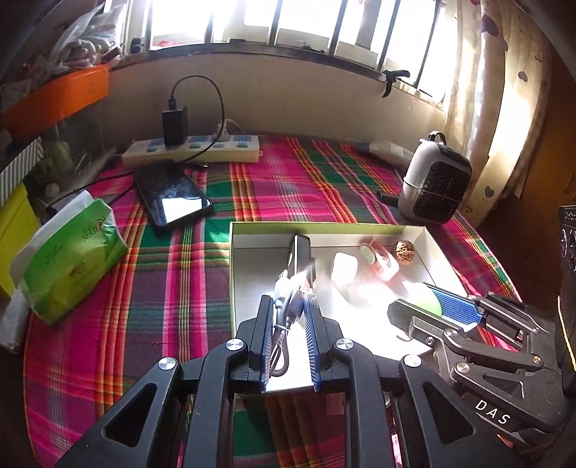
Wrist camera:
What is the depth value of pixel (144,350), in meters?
about 0.137 meters
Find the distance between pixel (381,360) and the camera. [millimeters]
about 71 millimeters
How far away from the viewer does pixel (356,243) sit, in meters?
about 0.250 meters
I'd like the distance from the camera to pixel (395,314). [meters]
about 0.125 meters
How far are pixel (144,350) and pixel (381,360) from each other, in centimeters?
about 17.1 centimeters
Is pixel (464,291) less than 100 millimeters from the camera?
no
